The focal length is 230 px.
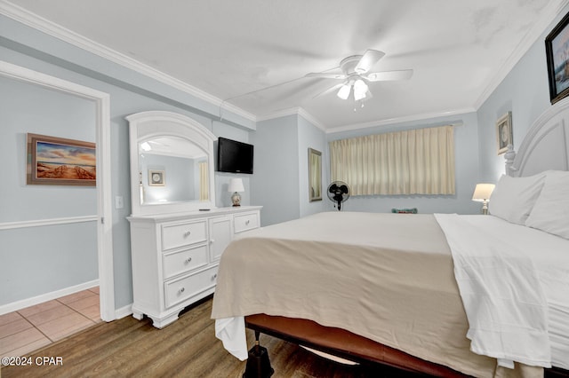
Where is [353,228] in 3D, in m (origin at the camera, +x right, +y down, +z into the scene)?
(0.51, 0.29, 1.69)

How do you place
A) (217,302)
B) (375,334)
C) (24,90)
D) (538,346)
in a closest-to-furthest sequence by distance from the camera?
(538,346) < (375,334) < (217,302) < (24,90)

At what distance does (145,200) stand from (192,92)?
4.66 ft

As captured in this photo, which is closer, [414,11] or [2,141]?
[414,11]

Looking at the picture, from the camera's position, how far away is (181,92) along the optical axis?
2705 mm

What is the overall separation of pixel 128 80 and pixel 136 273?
1.85m

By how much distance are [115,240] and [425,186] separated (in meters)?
4.51

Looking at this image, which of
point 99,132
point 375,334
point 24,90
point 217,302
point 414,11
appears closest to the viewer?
point 375,334

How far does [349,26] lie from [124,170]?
7.87 feet

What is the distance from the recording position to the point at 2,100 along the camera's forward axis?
233 centimetres

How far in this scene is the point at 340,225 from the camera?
182cm

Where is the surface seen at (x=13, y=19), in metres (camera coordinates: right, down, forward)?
(-1.86, -1.16, 1.57)

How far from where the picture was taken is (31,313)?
2.26 m

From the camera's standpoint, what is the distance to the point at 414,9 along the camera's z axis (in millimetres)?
1641

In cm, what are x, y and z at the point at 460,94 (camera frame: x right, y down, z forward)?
(246, -132, 319)

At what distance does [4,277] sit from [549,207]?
14.8 ft

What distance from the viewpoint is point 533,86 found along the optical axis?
2025 millimetres

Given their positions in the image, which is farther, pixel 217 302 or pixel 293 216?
pixel 293 216

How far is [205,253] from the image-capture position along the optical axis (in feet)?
8.02

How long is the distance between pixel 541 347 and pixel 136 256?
8.77ft

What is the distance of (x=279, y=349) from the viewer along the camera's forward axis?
1651 millimetres

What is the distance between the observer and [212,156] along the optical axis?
3170mm

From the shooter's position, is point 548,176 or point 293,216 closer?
point 548,176
